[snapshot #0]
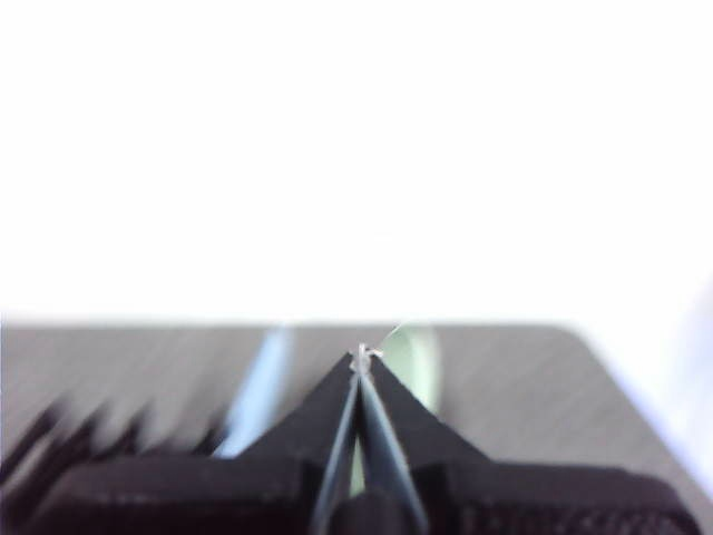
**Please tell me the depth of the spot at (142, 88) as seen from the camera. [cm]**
70.9cm

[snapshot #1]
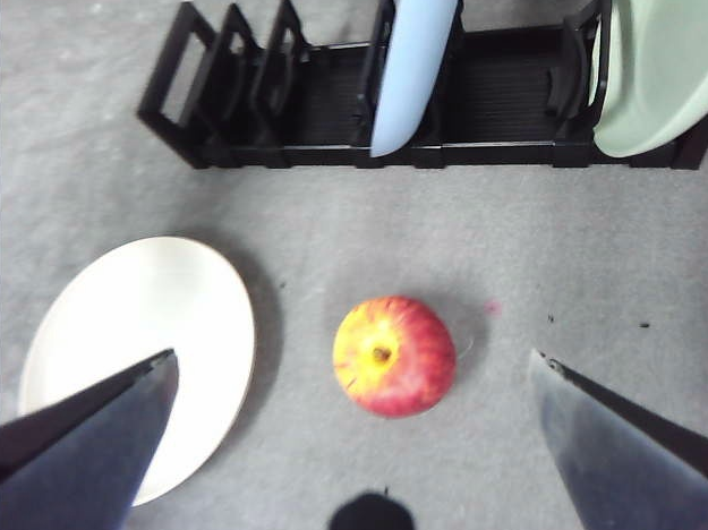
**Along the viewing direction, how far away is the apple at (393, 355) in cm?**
29.0cm

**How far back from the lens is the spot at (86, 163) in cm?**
52.7cm

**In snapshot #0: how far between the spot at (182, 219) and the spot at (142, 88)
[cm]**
19.8cm

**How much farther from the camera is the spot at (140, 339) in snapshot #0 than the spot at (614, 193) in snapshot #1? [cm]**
45.6cm

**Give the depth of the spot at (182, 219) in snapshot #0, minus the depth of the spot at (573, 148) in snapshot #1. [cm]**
45.6cm

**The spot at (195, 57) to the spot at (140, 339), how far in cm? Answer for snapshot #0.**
43.4cm

